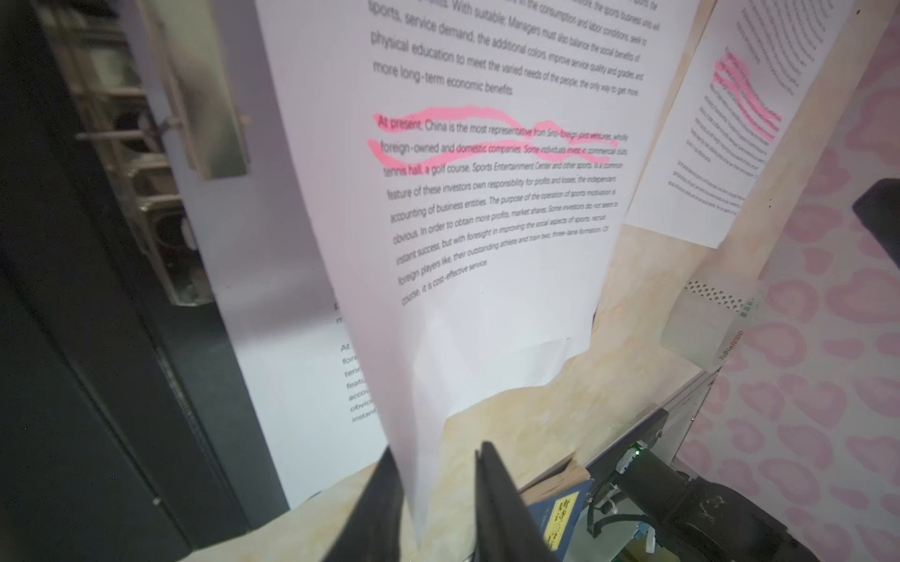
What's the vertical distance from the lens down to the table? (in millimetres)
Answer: 105
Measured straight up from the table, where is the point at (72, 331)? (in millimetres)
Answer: 0
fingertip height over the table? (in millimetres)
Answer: 56
